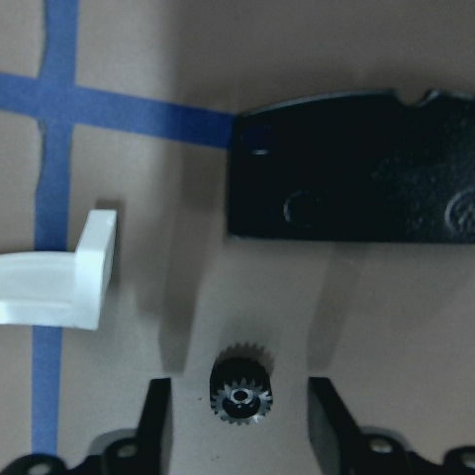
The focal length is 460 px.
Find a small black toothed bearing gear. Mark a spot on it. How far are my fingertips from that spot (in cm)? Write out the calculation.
Where the fingertips would meet: pixel (238, 403), depth ≈ 16.0 cm
Small black toothed bearing gear: pixel (241, 400), depth ≈ 16.4 cm
Forward = object depth - fingertip depth = 16.4 - 16.0 = 0.4 cm
Right of the fingertips ≈ 0.1 cm
Down from the fingertips ≈ 0.0 cm
Total distance = sqrt(forward^2 + right^2 + down^2) = sqrt(0.4^2 + 0.1^2 + 0.0^2) = 0.4 cm
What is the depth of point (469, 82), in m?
0.126
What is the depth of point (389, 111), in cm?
12.2
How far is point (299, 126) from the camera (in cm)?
12.4
